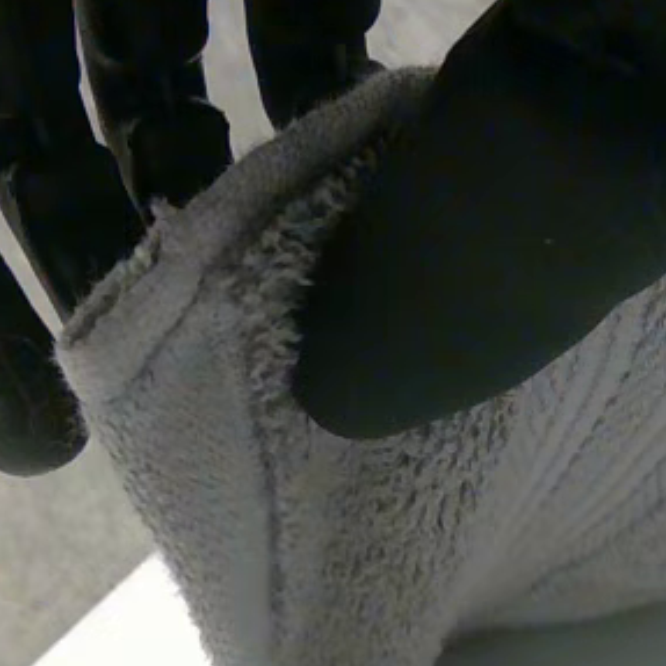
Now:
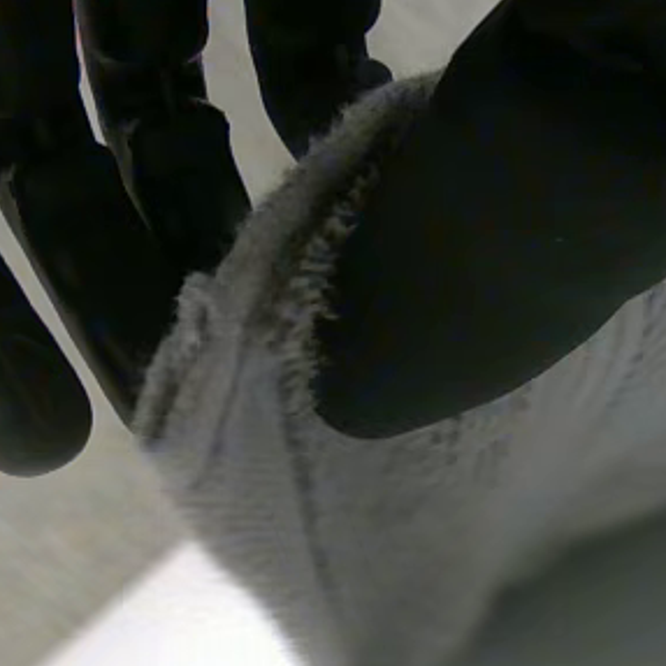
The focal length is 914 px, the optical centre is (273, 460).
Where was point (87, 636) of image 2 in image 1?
out of view
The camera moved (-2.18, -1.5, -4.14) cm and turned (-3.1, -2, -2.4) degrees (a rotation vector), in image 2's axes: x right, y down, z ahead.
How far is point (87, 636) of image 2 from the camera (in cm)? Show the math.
Same point in image 1: out of view, so can't triangulate
Estimated depth ≈ 68.4 cm
